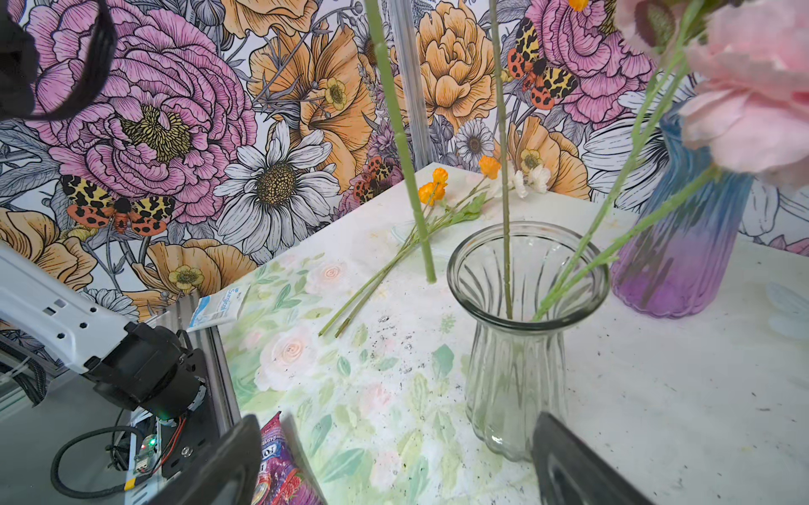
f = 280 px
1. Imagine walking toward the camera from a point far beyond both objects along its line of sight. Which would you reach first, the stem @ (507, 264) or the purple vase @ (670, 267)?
the purple vase
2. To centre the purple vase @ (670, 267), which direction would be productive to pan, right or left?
right
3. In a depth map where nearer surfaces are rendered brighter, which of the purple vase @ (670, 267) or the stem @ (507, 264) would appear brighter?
the stem
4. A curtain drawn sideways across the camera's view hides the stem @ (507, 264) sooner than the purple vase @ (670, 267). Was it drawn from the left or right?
left
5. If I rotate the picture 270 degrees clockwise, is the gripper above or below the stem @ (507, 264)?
below
